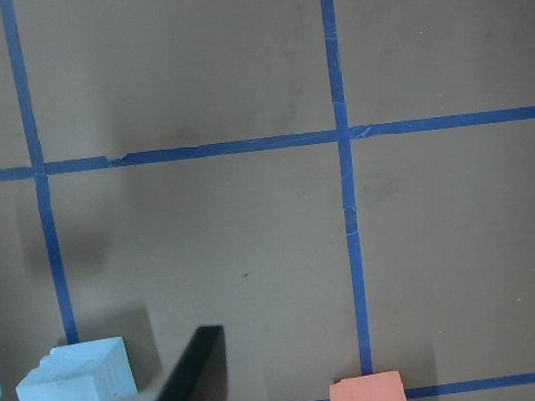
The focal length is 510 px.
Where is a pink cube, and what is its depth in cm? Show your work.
Pixel: (379, 392)
Edge pixels: (330, 392), (404, 392)
Apparent size = 404 - 330 = 74 px
Physical size ≈ 6.3 cm
Distance = focal length · physical size / apparent size = 510 · 6.3 / 74 = 43.4 cm
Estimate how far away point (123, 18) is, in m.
0.394
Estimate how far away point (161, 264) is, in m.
0.427
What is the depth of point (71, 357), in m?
0.411
